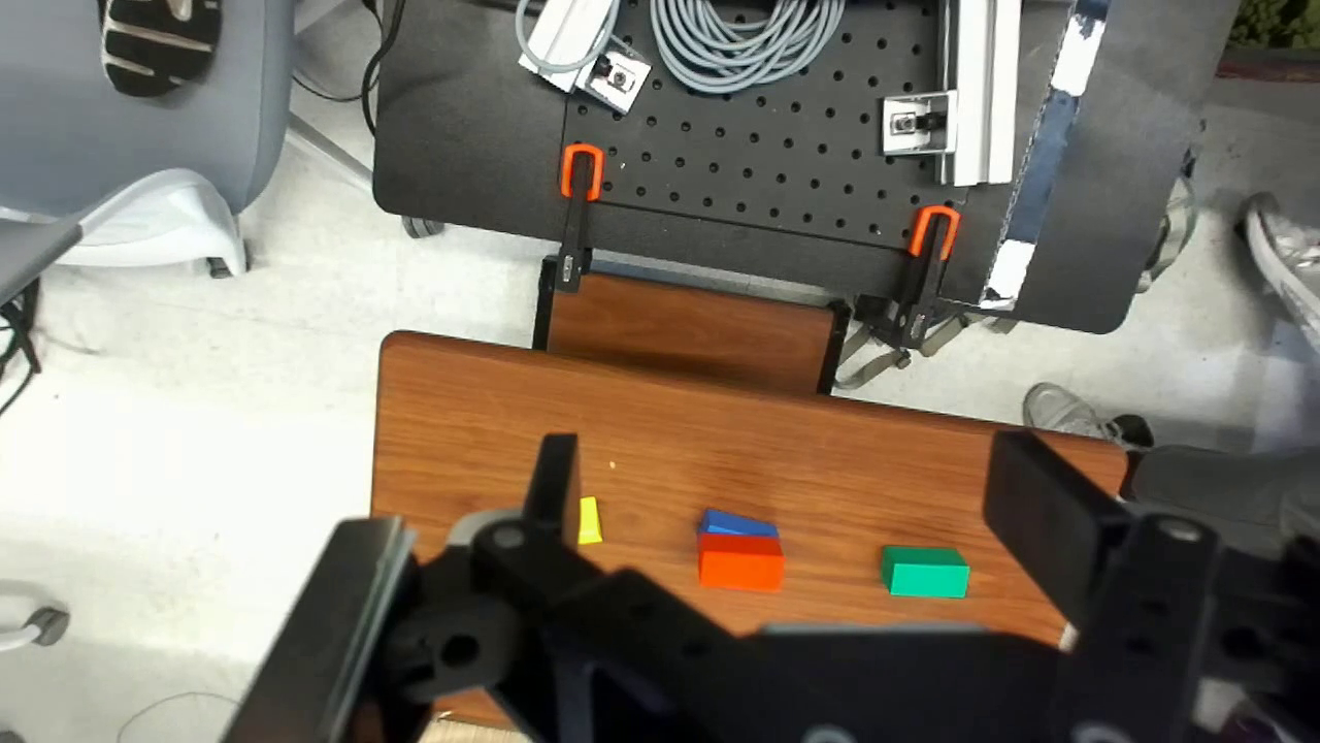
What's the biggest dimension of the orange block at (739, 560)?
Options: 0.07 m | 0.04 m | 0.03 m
0.07 m
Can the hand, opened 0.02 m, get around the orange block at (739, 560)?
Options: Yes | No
No
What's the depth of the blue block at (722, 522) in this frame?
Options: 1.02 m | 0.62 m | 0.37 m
0.62 m
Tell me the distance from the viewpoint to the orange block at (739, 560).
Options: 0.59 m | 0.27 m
0.59 m
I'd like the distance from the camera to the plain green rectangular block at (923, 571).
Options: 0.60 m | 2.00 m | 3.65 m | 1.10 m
0.60 m
